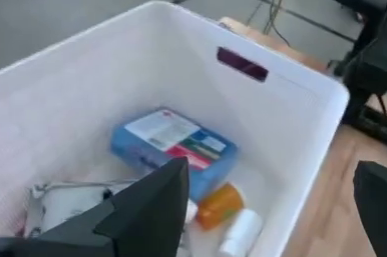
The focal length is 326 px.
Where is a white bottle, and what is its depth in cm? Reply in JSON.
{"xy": [240, 237], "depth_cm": 40.8}
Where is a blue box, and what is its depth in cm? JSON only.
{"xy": [174, 142], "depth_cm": 46.1}
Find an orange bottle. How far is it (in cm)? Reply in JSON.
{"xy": [219, 204], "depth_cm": 44.5}
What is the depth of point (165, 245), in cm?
8.2
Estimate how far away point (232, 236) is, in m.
0.408
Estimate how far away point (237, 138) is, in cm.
51.5
